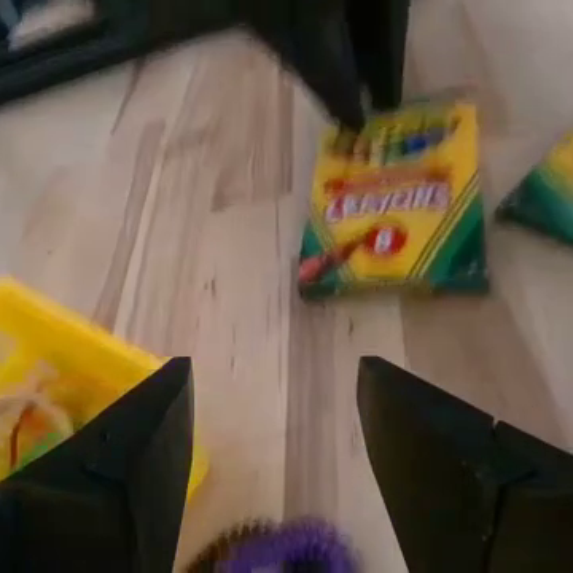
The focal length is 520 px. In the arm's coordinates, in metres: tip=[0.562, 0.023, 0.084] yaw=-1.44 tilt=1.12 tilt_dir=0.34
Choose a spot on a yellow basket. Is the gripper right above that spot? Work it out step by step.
Yellow basket: at (19, 341)
Spot straight below the gripper: (365, 498)
Error right in the picture: about -0.125 m
Error up in the picture: about 0.067 m
Picture right, in the arm's axes = (cos(yaw), sin(yaw)) = (cos(-1.44), sin(-1.44)) = (0.130, -0.991)
Picture up, in the arm's axes = (-sin(yaw), cos(yaw)) = (0.991, 0.130)
Move = error right * picture right + error up * picture up = -0.125 * (0.130, -0.991) + 0.067 * (0.991, 0.130) = (0.050, 0.133) m
Goal = tip + move = (0.562, 0.023) + (0.050, 0.133) = (0.612, 0.156) m
Length of the move = sqrt(0.050^2 + 0.133^2) = 0.142 m
Lined up (within 0.02 m)? 0.142 >= 0.02, so no
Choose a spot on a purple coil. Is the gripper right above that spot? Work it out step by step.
Purple coil: at (306, 546)
Spot straight below the gripper: (365, 498)
Error right in the picture: about -0.016 m
Error up in the picture: about -0.017 m
Picture right, in the arm's axes = (cos(yaw), sin(yaw)) = (cos(-1.44), sin(-1.44)) = (0.130, -0.991)
Picture up, in the arm's axes = (-sin(yaw), cos(yaw)) = (0.991, 0.130)
Move = error right * picture right + error up * picture up = -0.016 * (0.130, -0.991) + (-0.017) * (0.991, 0.130) = (-0.019, 0.014) m
Goal = tip + move = (0.562, 0.023) + (-0.019, 0.014) = (0.543, 0.037) m
Length of the move = sqrt((-0.019)^2 + 0.014^2) = 0.024 m
Lined up (within 0.02 m)? 0.024 >= 0.02, so no
